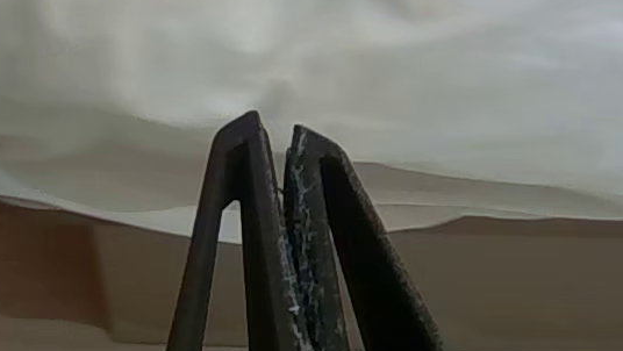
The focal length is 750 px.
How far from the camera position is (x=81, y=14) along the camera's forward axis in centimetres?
41.5

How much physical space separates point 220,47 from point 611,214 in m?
0.34

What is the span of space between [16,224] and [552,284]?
665 mm

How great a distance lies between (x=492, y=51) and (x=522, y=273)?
378mm

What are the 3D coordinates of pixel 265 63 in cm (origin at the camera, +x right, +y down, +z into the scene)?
(-2.9, -6.7, 45.3)

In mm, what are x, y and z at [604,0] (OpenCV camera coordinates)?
(168, -100, 452)

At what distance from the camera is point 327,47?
453 mm

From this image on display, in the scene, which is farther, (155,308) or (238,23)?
(155,308)

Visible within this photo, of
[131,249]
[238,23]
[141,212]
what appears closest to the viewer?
[238,23]

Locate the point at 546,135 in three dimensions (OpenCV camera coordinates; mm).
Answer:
(144, -24, 481)

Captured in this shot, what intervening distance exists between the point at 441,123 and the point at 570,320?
453 mm

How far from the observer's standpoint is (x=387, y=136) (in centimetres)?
47.8

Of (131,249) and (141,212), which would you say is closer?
(141,212)

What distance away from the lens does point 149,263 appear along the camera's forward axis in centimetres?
74.9

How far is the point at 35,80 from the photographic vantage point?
453 mm

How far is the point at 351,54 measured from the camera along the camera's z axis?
452 millimetres

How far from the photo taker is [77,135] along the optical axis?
1.853 ft

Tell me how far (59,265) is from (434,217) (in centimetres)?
54.7

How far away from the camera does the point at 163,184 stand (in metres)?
0.57

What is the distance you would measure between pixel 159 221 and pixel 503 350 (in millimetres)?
476

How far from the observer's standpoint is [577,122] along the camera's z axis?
1.568ft

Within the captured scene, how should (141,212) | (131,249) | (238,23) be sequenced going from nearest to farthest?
1. (238,23)
2. (141,212)
3. (131,249)
